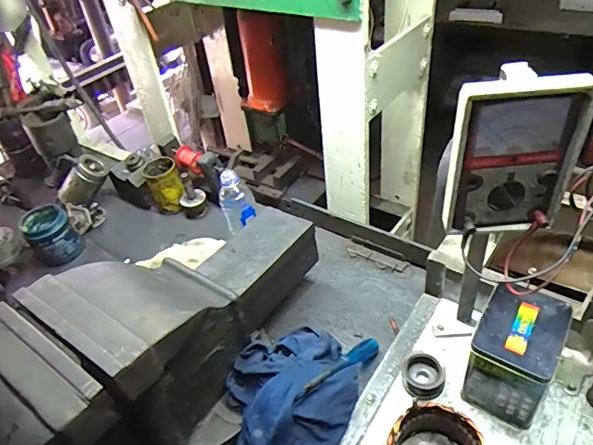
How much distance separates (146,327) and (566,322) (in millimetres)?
503

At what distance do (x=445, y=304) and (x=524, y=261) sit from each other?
0.651 m

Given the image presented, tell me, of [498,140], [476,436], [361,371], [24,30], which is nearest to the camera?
[498,140]

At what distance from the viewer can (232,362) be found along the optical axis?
25.06 inches

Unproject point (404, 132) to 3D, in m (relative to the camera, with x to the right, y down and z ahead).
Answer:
(0.283, -0.236, 1.154)

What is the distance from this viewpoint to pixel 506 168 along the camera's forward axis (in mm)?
470

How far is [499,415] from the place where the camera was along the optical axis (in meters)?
0.579

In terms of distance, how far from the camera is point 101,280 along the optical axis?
554mm

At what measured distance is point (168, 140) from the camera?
1044 millimetres

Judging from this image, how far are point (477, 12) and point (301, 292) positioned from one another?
7.384 feet

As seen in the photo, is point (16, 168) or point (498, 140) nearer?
point (498, 140)

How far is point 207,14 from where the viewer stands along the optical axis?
1.340 m

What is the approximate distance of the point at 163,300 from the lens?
0.534 metres

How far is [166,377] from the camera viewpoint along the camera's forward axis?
51.9 cm

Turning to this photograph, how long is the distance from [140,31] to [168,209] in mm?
462

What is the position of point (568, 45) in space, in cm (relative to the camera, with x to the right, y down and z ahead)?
(136.4, -88.7, 220.3)

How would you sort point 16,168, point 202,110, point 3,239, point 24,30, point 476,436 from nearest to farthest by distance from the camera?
point 476,436, point 3,239, point 24,30, point 16,168, point 202,110

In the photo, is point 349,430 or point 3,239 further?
point 3,239

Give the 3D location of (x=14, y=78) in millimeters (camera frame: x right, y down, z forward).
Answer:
(-708, -361, 1125)

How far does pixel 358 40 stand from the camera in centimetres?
76.9

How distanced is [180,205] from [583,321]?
0.812 meters

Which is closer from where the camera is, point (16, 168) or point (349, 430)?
point (349, 430)

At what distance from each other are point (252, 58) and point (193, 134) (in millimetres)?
1439
